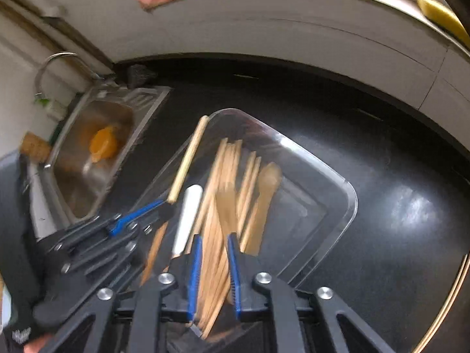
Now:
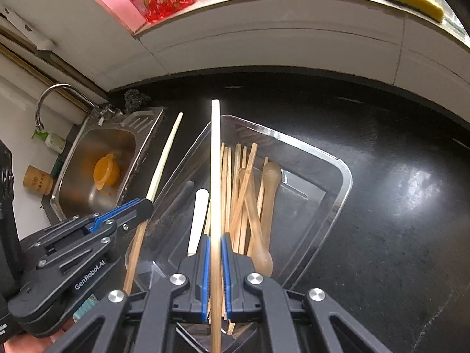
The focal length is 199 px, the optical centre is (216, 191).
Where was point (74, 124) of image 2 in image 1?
[77, 93]
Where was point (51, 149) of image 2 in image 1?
[51, 116]
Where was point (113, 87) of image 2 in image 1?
[121, 59]
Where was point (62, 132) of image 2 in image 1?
[64, 99]
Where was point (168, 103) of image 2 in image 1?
[174, 84]
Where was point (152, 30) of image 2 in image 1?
[167, 5]
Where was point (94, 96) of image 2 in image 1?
[99, 66]
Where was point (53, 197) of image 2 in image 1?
[48, 165]
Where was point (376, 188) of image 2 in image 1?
[378, 215]
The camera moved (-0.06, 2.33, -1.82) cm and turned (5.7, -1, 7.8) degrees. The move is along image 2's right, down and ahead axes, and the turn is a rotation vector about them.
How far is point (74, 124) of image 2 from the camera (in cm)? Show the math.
Same point in image 1: (77, 93)
Lens distortion: too large to triangulate
Estimated depth ≈ 72.8 cm
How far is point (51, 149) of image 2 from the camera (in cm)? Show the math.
Same point in image 1: (51, 116)
Lens distortion: too large to triangulate
Estimated depth ≈ 66.4 cm
